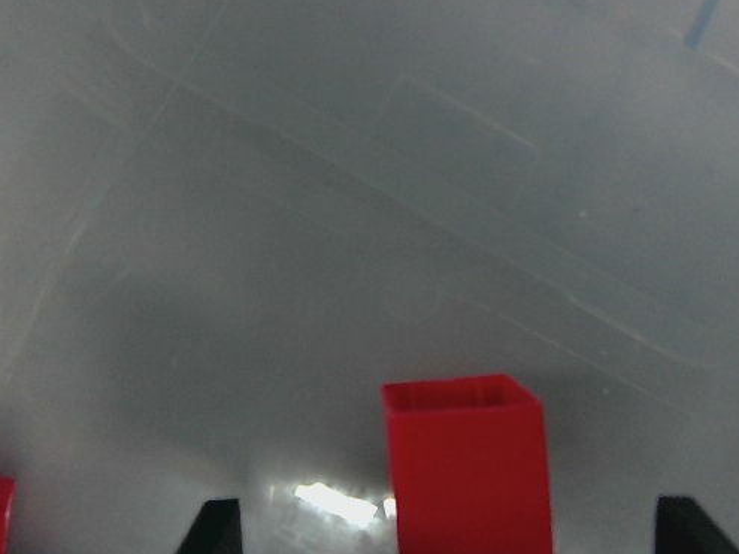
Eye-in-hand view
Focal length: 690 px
(1) what depth is the spot at (169, 539) at
Report lengths in centimeters.
Solution: about 17 centimeters
(2) Where in the image do you see a red block, and how far from the camera (in centimeters)?
Solution: (468, 483), 14 centimeters
(3) Could you estimate how far the spot at (547, 172) is from the camera? Report lengths in centimeters.
Solution: about 17 centimeters
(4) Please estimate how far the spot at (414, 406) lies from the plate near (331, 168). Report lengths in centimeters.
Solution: not in this picture
